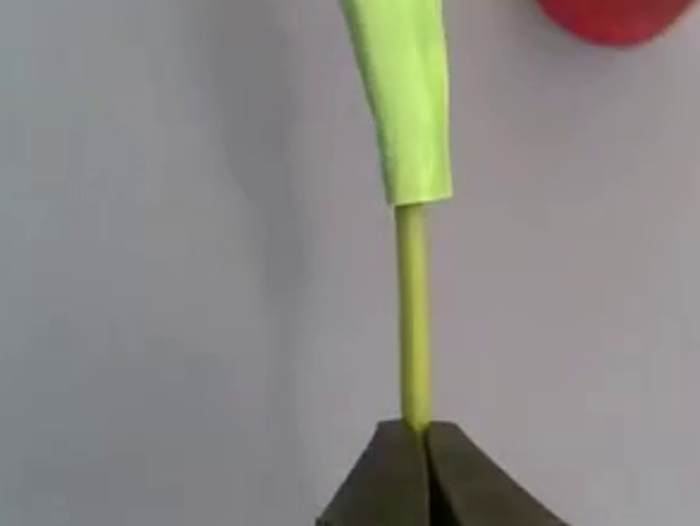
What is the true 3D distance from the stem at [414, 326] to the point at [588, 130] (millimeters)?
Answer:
133
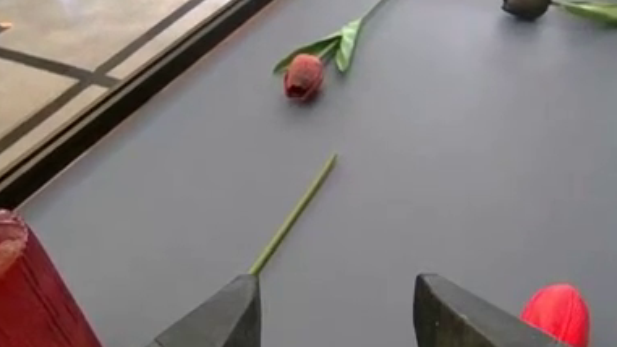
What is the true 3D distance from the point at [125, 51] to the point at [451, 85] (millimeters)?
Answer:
2103
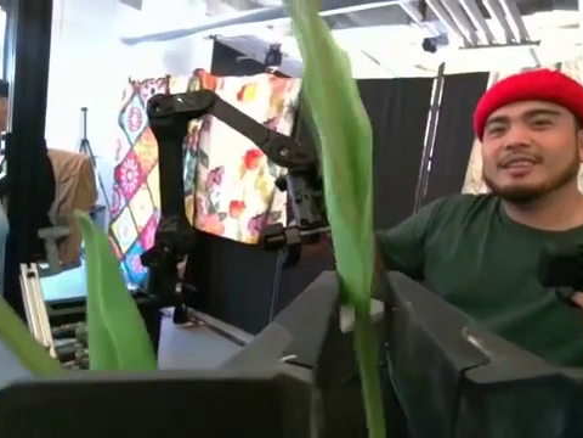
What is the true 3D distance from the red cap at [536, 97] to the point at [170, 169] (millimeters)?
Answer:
680
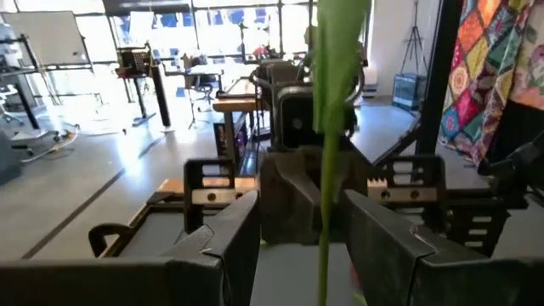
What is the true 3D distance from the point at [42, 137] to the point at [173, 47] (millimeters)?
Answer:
2292
